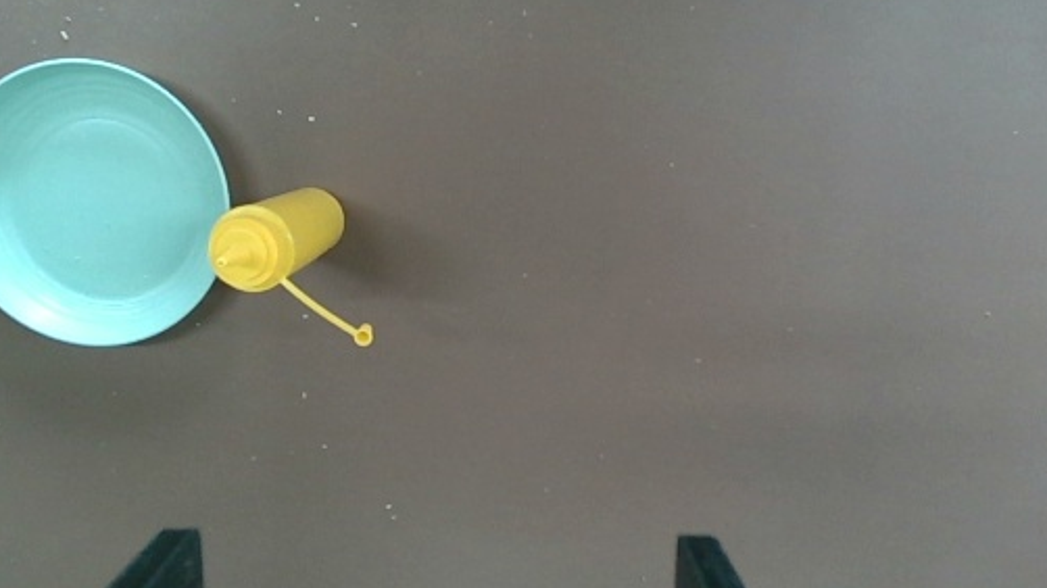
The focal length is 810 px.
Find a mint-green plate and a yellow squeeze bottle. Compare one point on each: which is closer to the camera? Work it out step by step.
Mint-green plate: pixel (84, 178), depth: about 56.7 cm
Yellow squeeze bottle: pixel (274, 236), depth: about 42.8 cm
Compare the depths: 42.8 < 56.7
Answer: yellow squeeze bottle
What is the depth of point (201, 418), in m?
0.604
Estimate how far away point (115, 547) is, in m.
0.625
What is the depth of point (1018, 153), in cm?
55.8
